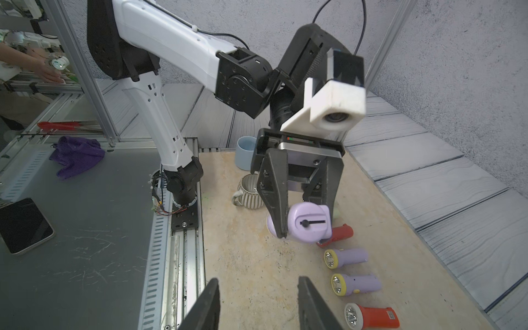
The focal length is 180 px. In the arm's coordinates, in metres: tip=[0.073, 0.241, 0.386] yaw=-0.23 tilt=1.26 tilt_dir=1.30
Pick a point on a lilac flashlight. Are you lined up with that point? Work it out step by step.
Lilac flashlight: at (321, 232)
Where the gripper would land if lowered vertically: below the picture
Error right in the picture ≈ 0.057 m
Error up in the picture ≈ 0.050 m
Picture right, in the arm's axes = (cos(yaw), sin(yaw)) = (cos(-0.23), sin(-0.23)) = (0.974, -0.228)
Picture up, in the arm's axes = (-sin(yaw), cos(yaw)) = (0.228, 0.974)
Move = error right × picture right + error up × picture up = 0.057 × (0.974, -0.228) + 0.050 × (0.228, 0.974) = (0.067, 0.036) m
Goal = tip + move = (0.073, 0.241) + (0.067, 0.036) = (0.140, 0.277) m
Length of the move = √(0.067² + 0.036²) = 0.076 m
Lined up (within 0.02 m)? 0.076 ≥ 0.02, so no
